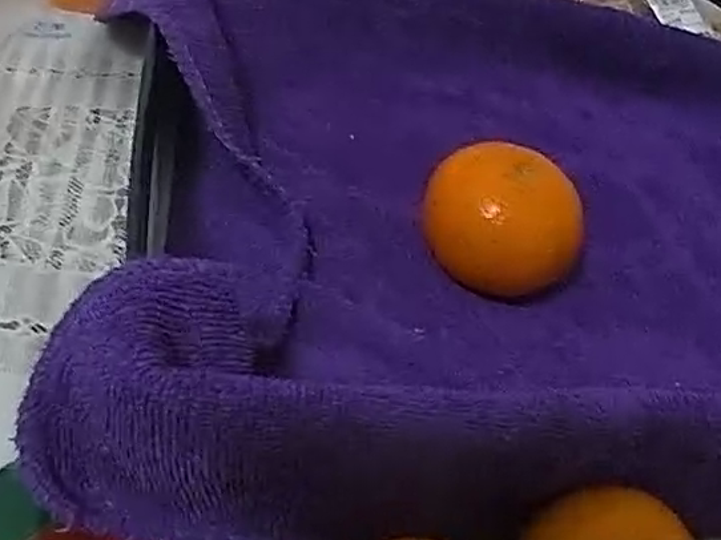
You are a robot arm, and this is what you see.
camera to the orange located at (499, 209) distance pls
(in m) About 0.186 m.
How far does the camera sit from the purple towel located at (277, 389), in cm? About 12.0 cm.
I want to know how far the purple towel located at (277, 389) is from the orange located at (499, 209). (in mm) About 87 mm.
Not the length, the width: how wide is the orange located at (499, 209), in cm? About 3.9 cm.
